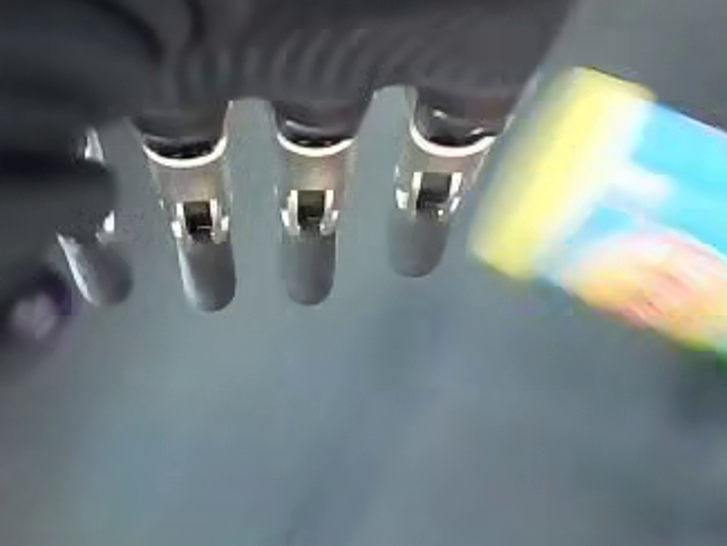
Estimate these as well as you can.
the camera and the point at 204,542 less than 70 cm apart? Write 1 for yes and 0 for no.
1
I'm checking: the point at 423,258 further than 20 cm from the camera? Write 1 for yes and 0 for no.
0
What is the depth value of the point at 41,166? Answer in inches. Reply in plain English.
The point at 41,166 lies at roughly 2.5 in from the camera.
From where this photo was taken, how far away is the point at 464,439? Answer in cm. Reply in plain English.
The depth of the point at 464,439 is 43.3 cm.
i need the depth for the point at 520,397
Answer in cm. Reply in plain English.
The point at 520,397 has a depth from the camera of 43.7 cm.
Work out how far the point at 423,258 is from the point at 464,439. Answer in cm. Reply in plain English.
The point at 423,258 and the point at 464,439 sit about 30.4 cm from each other.
